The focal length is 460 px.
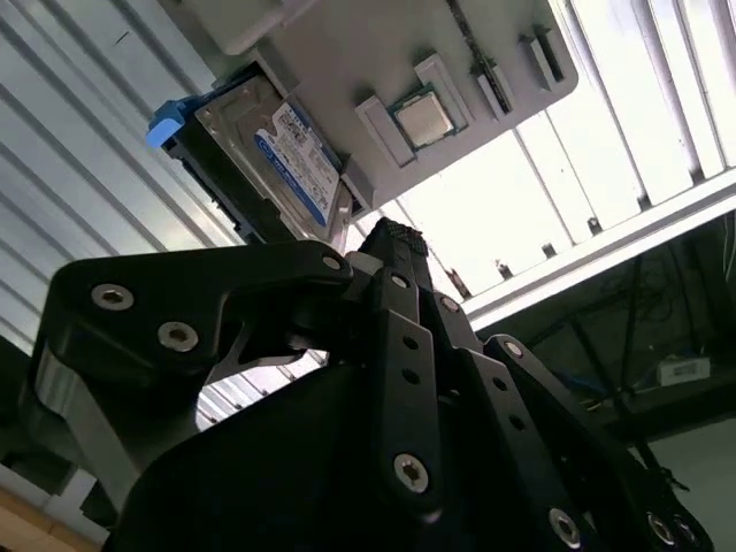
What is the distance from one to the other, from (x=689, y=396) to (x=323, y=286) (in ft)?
6.040

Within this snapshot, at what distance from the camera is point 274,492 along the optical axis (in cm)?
6.1

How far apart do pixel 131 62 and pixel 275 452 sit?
0.345 m

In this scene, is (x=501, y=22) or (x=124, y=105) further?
(x=124, y=105)

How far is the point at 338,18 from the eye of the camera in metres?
0.294

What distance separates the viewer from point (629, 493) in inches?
3.20

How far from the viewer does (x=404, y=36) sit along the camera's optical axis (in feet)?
0.974

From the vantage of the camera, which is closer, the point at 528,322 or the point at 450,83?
the point at 450,83

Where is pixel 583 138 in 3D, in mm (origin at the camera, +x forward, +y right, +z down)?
(335, 161, -100)

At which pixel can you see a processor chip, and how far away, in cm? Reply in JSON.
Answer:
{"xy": [423, 119], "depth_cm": 31.5}

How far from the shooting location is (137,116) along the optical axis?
0.341 meters

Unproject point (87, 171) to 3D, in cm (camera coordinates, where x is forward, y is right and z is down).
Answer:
(36.5, -22.5, -8.2)

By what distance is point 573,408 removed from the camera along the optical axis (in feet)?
0.339

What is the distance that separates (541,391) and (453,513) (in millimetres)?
46

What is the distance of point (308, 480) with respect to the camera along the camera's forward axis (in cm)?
6.5

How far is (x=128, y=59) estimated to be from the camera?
31.9cm

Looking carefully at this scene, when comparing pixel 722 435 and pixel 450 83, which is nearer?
pixel 450 83

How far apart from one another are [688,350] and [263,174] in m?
1.643

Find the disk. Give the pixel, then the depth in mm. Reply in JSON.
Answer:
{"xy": [276, 155], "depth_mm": 236}
